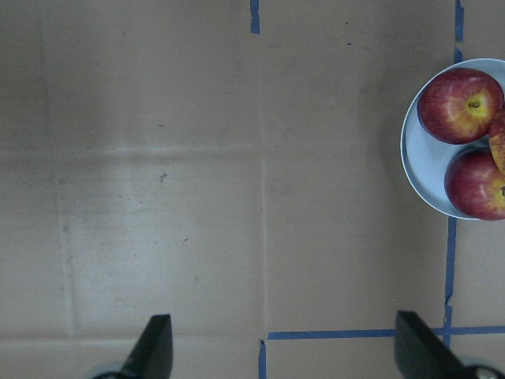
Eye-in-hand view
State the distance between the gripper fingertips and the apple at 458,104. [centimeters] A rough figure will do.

It measures 31 cm.

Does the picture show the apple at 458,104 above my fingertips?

Yes.

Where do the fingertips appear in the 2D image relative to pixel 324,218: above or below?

The fingertips appear below pixel 324,218 in the 2D image.

